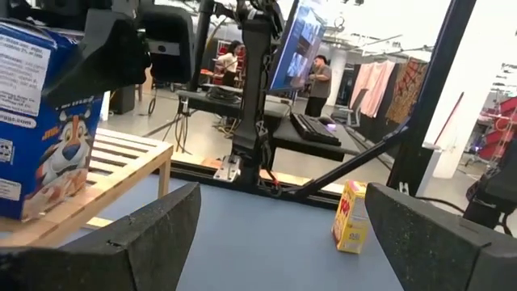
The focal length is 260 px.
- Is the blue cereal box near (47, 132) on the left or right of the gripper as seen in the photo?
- left
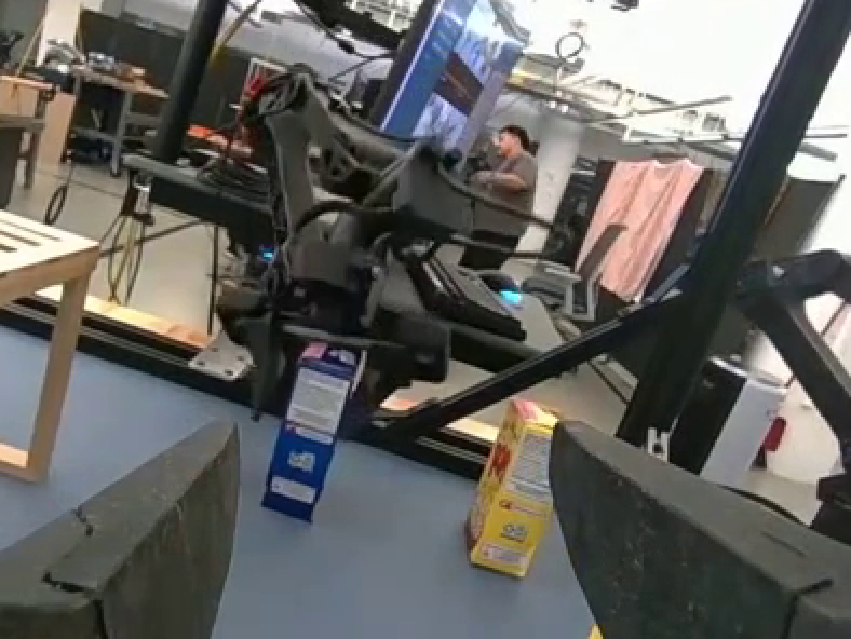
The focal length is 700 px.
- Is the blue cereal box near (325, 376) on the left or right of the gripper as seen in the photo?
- left
